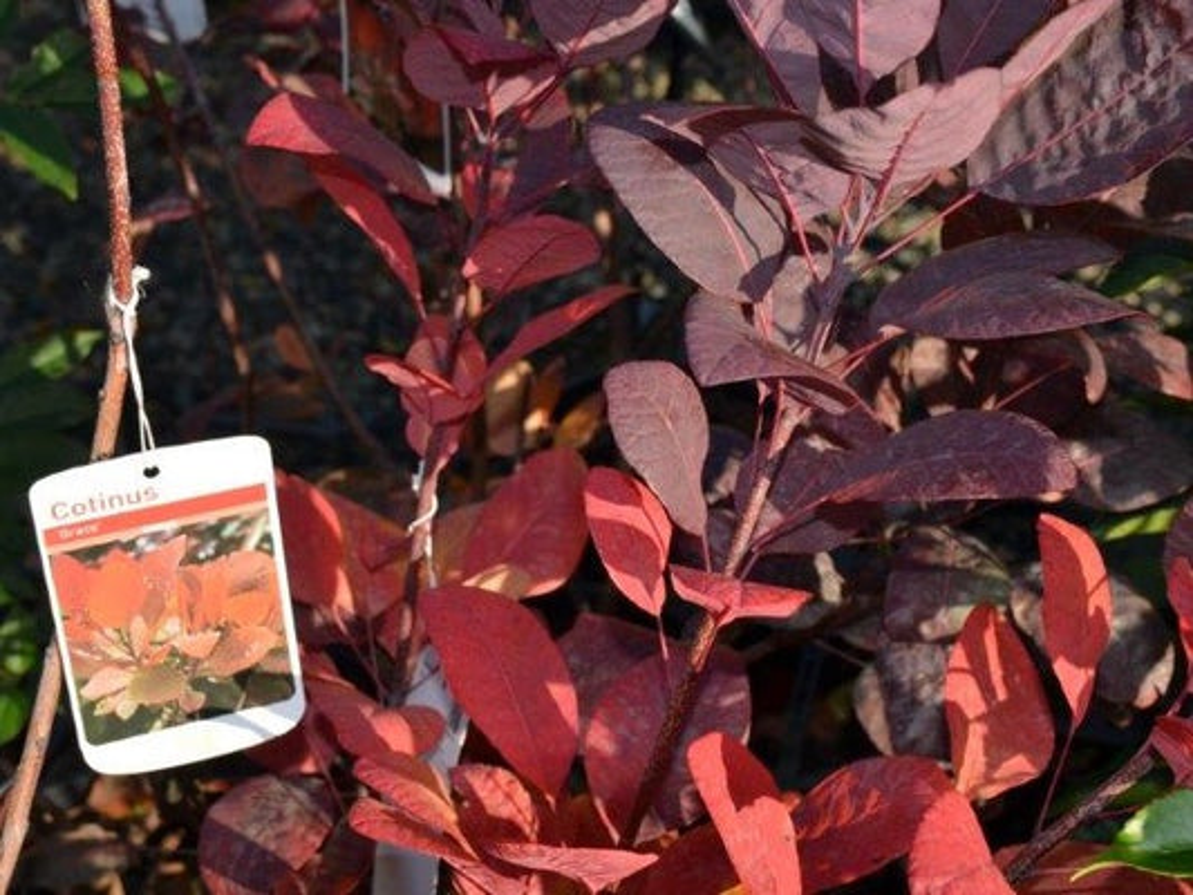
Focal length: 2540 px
From the camera, how far is the green leaf seen at (x=1138, y=524)?
The distance between the lens and the green leaf seen at (x=1138, y=524) is 108.5 centimetres.
From the camera, how far is the plant label tag?
The distance between the lens and the plant label tag is 82.1 centimetres.
From the camera, how far is the purple-red leaf seen at (x=979, y=269)?
The distance between the lens and the purple-red leaf seen at (x=979, y=269) is 79.5 centimetres.
From the camera, how far is the branch seen at (x=1079, y=815)?
The distance between the lens and the branch seen at (x=1079, y=815) is 79.2 centimetres.
From the camera, how far is the label hanging wire seen at (x=133, y=352)?
The distance between the lens and the label hanging wire seen at (x=133, y=352) is 75.6 centimetres.
Using depth, how far is the branch seen at (x=1079, y=815) from the green leaf seen at (x=1138, y=524)?
Measured in 3D, the distance from the branch seen at (x=1079, y=815) to the green leaf seen at (x=1138, y=524) is 31.4 centimetres.
What is the real-world size of the purple-red leaf seen at (x=979, y=269) at its longest?
Judging from the image, the purple-red leaf seen at (x=979, y=269) is about 7.6 centimetres long.
How wide is the branch seen at (x=1079, y=815) where the fingers would close on it?
Measured across, the branch seen at (x=1079, y=815) comes to 0.5 centimetres.
